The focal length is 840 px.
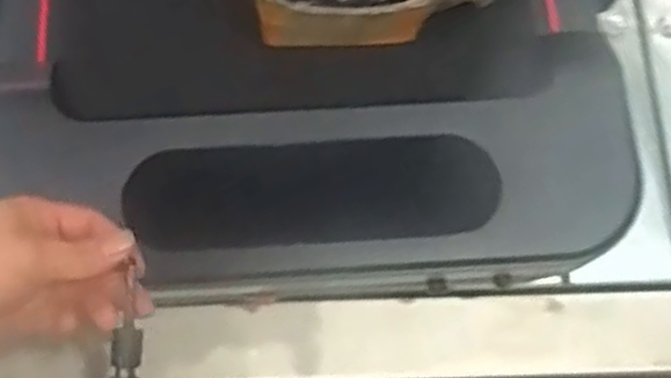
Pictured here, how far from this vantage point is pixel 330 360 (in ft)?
2.278

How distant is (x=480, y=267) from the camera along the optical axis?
2.018 ft

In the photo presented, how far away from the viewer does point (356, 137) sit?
627 millimetres

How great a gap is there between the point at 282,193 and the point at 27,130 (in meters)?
0.201

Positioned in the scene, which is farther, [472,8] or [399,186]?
[472,8]

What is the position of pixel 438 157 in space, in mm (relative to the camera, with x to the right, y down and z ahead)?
(76, -25, 625)

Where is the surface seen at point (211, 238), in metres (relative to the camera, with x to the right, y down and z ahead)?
(-0.089, 0.034, 0.601)

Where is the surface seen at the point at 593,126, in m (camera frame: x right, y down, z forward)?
(0.187, -0.046, 0.616)

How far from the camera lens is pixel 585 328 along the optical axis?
699 millimetres

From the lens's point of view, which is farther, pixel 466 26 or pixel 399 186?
pixel 466 26

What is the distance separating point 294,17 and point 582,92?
221 millimetres

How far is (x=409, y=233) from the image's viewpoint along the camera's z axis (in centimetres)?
60.6

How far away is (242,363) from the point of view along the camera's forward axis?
69.1 cm

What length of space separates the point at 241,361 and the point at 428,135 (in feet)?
0.779

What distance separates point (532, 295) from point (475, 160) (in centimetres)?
15.2

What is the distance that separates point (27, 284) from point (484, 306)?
1.241ft

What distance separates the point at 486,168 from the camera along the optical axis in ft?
2.042

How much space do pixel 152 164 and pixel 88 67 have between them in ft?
0.500

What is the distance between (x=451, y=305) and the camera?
709 millimetres

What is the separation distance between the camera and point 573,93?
629 mm
